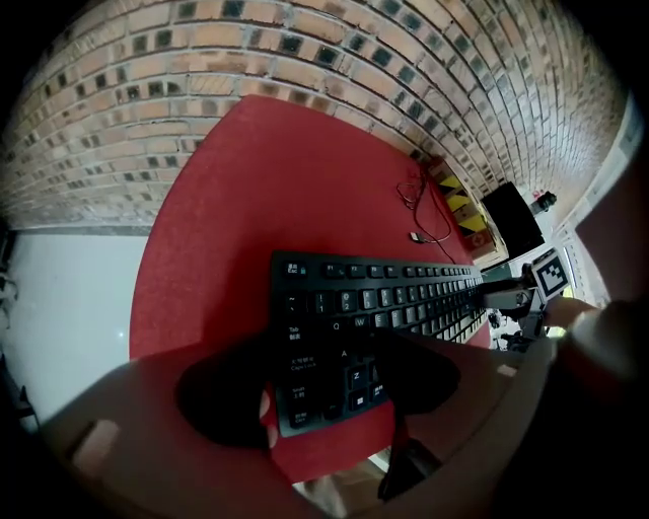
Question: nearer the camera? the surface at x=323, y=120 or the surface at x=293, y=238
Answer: The surface at x=293, y=238.

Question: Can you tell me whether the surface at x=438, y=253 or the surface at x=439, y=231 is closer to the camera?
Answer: The surface at x=438, y=253.

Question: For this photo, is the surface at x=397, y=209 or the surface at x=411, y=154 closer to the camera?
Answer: The surface at x=397, y=209.

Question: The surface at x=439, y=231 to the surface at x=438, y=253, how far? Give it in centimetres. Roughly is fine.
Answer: About 8 cm.

